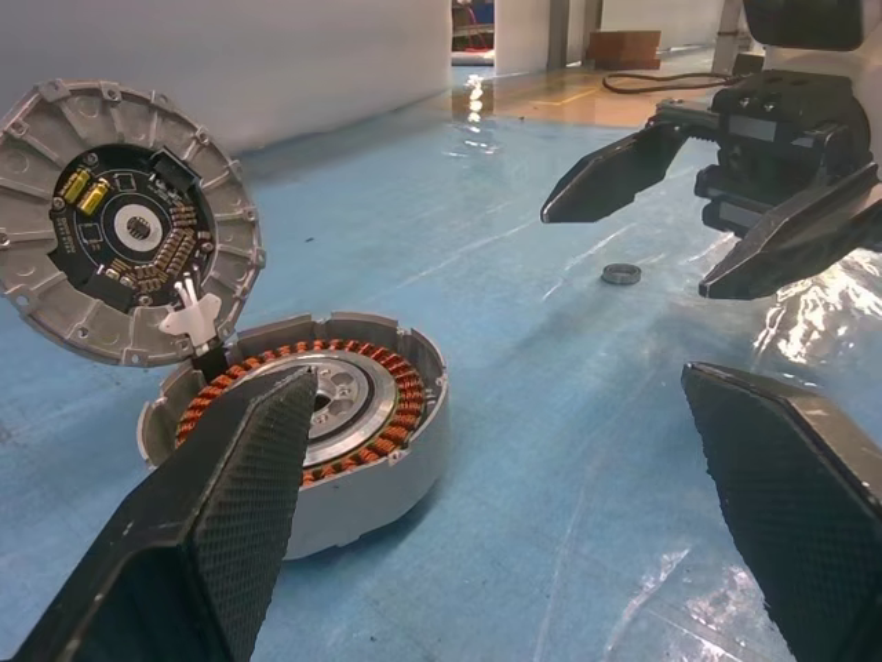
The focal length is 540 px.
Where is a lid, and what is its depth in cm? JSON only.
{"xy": [132, 255], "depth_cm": 18.8}
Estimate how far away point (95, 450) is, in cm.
20.9
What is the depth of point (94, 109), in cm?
17.3
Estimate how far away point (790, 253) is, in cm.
16.1
